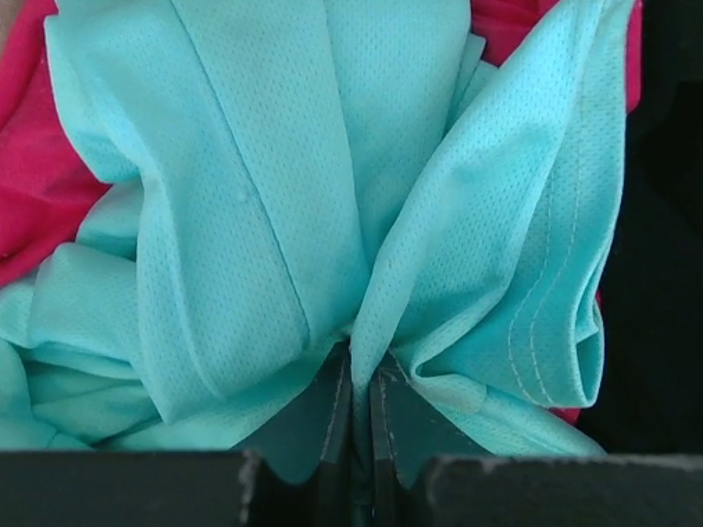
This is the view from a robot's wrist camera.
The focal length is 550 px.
The picture puts the point at column 266, row 232 at a depth of 12 cm.
The picture puts the point at column 59, row 213 at a depth of 15 cm.
The distance from the camera to the point at column 693, row 84 comes out to 12 cm.
The estimated depth of the point at column 202, row 313 from the camera is 11 cm.
